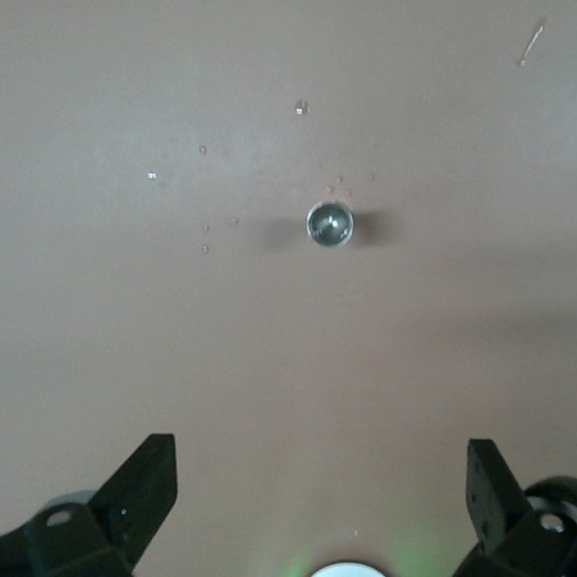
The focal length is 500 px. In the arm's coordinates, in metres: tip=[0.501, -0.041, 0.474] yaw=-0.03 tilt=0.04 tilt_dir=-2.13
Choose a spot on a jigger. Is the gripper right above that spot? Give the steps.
Jigger: at (328, 225)
Going straight down, the gripper lands at: (353, 276)
Gap right in the picture ≈ -0.024 m
Gap up in the picture ≈ 0.069 m
Picture right, in the arm's axes = (cos(yaw), sin(yaw)) = (cos(-0.03), sin(-0.03)) = (1.000, -0.030)
Picture up, in the arm's axes = (-sin(yaw), cos(yaw)) = (0.030, 1.000)
Move = gap right · picture right + gap up · picture up = -0.024 · (1.000, -0.030) + 0.069 · (0.030, 1.000) = (-0.022, 0.070) m
Goal = tip + move = (0.501, -0.041) + (-0.022, 0.070) = (0.479, 0.029) m
Length of the move = √((-0.022)² + 0.070²) = 0.073 m
Lined up (within 0.02 m)? 0.073 ≥ 0.02, so no
